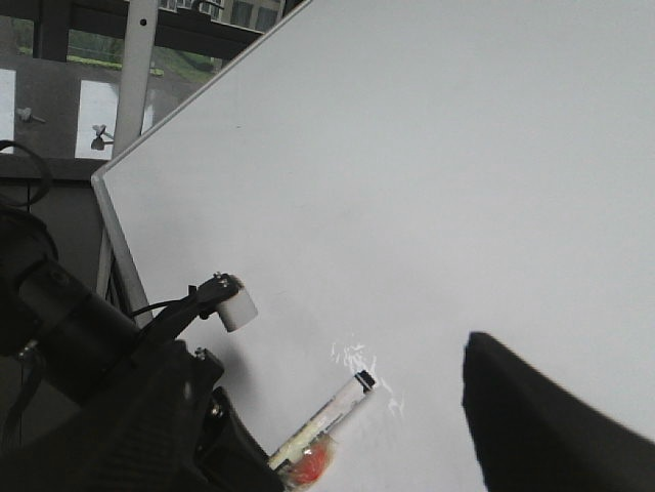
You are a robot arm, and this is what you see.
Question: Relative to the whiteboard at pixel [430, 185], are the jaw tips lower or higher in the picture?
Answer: lower

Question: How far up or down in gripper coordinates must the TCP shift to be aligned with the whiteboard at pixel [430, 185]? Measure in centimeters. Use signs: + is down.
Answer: 4.9

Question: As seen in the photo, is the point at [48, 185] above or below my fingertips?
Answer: above

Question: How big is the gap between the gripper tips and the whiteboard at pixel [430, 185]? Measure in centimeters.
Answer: 36.9

